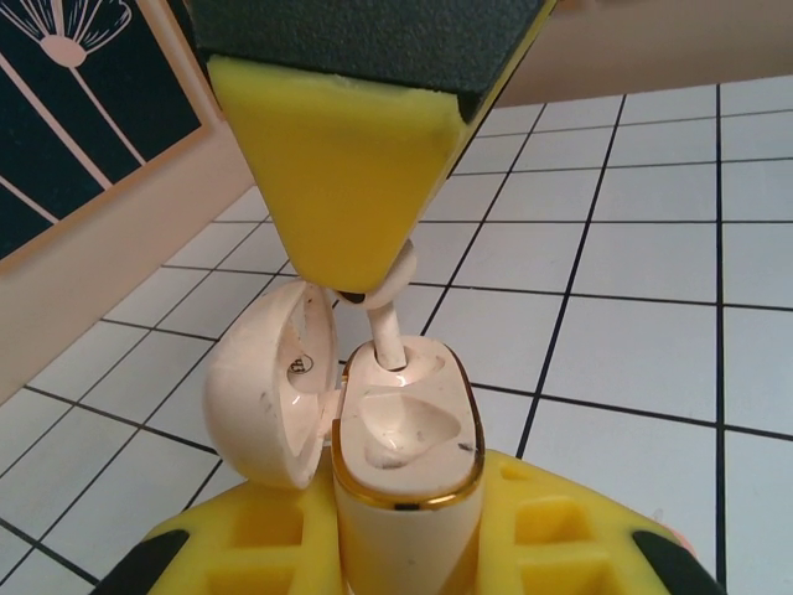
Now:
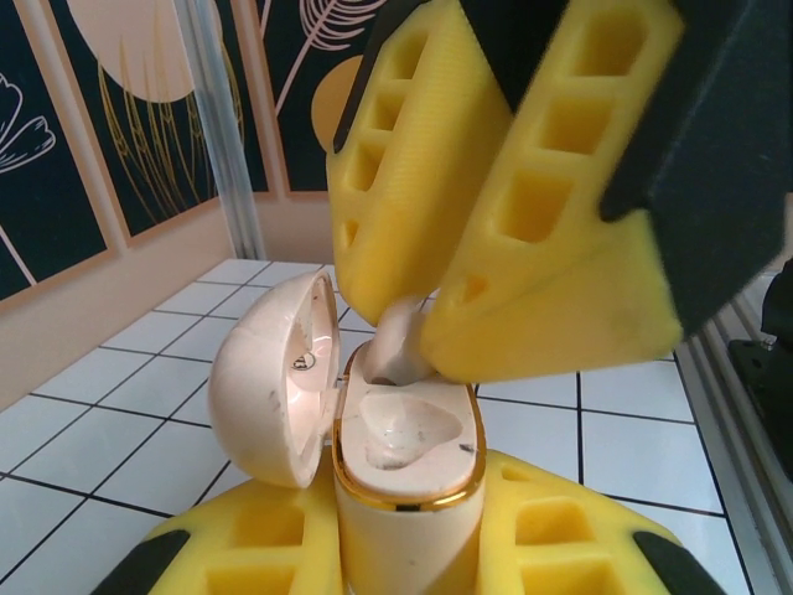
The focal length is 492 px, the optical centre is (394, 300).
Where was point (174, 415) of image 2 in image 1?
[282, 271]
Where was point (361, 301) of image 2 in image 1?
moved
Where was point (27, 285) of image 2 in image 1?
[138, 165]
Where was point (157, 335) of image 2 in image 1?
[261, 205]
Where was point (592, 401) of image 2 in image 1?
[737, 211]
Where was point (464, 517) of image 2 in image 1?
moved
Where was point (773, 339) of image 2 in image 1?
out of view
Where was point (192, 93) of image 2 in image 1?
out of view
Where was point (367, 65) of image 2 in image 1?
out of view
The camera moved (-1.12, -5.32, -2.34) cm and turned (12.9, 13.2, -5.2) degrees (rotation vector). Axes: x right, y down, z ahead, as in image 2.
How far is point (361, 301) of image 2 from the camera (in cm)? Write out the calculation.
Match in image 1: it moved, so can't triangulate
Depth by eye: about 9.5 cm
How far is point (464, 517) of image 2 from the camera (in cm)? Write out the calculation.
Match in image 1: it moved, so can't triangulate
Depth by eye: about 6.3 cm
